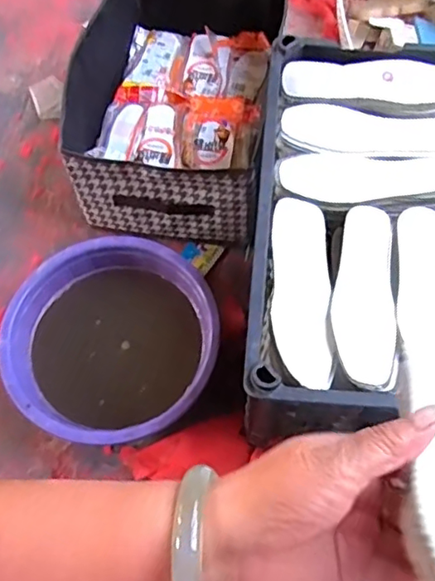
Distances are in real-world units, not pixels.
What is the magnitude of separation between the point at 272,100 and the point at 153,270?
29.7 cm

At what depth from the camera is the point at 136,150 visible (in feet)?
3.14

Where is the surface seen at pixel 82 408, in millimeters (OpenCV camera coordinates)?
(-184, 161, 784)

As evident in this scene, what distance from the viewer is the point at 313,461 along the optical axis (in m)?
0.26

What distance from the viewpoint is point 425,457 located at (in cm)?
26.9

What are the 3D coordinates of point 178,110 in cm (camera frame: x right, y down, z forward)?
(-6.6, -30.4, 98.1)

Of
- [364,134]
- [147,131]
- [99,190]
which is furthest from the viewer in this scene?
[147,131]

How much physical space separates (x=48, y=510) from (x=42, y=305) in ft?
1.94

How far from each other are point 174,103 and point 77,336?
1.442 ft

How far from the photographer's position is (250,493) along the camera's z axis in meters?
0.26

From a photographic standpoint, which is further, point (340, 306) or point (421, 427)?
point (340, 306)

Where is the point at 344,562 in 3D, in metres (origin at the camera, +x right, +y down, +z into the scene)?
(0.064, 0.136, 0.285)

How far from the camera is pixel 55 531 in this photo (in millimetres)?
273

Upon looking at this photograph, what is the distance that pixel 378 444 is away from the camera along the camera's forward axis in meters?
0.26

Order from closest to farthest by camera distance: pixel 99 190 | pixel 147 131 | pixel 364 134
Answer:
pixel 364 134
pixel 99 190
pixel 147 131

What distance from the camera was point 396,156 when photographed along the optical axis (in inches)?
28.50

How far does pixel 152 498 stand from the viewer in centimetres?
27.1

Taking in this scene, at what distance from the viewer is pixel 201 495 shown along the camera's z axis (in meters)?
0.27

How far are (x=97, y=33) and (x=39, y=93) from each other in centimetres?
22.4

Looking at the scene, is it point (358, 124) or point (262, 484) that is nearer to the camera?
point (262, 484)

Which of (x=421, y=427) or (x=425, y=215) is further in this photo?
(x=425, y=215)

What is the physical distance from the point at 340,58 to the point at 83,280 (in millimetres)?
478

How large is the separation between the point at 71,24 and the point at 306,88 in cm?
68.1
